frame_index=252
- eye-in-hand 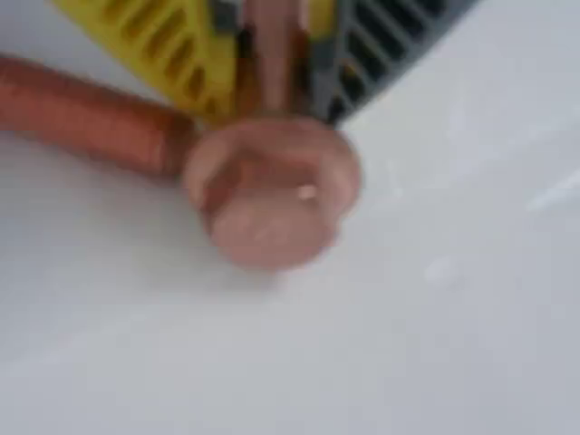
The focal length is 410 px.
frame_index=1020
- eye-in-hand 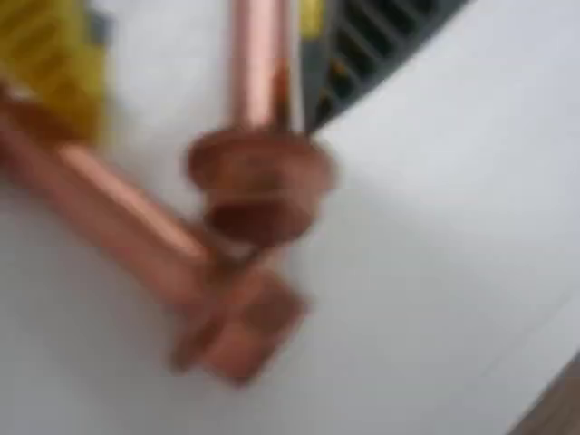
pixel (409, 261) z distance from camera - 125 millimeters.
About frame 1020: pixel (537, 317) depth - 119 millimeters.
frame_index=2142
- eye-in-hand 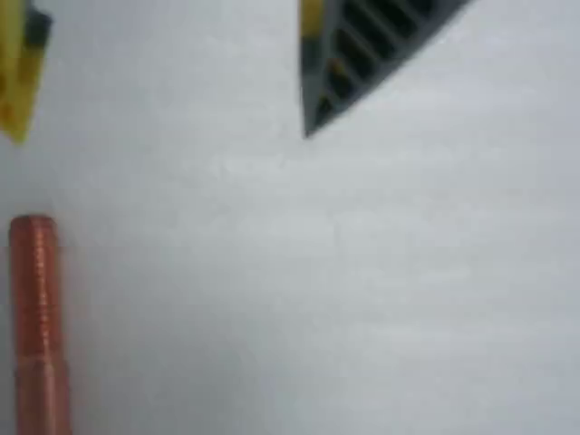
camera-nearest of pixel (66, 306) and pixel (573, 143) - Pixel (573, 143).
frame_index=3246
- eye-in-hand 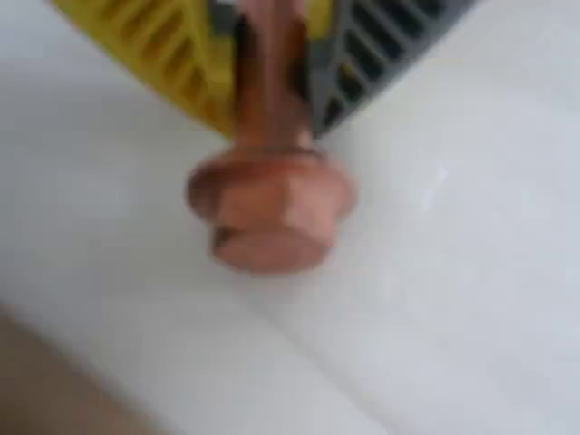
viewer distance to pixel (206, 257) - 128 millimeters.
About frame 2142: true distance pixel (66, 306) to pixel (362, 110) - 175 millimeters.
